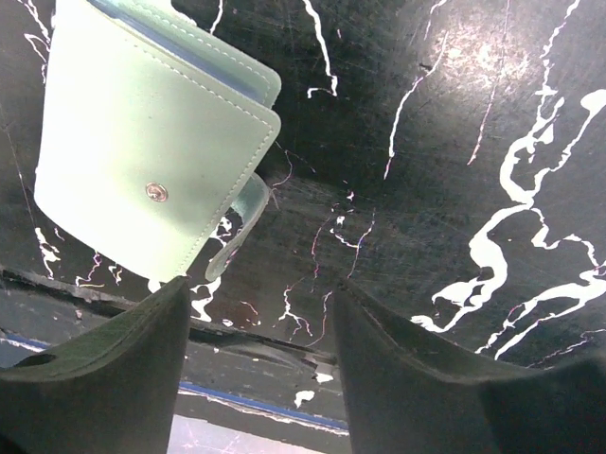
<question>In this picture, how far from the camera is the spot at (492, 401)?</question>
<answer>0.047 m.</answer>
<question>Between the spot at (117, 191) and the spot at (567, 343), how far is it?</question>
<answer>0.225 m.</answer>
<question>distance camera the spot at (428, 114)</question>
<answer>0.144 m.</answer>
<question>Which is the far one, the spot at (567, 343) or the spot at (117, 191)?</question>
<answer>The spot at (567, 343).</answer>
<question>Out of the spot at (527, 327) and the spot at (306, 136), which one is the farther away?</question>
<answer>The spot at (527, 327).</answer>
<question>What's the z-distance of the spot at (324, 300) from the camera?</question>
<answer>0.217 m.</answer>
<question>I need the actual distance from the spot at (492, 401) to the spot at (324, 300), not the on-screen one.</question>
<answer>0.171 m.</answer>
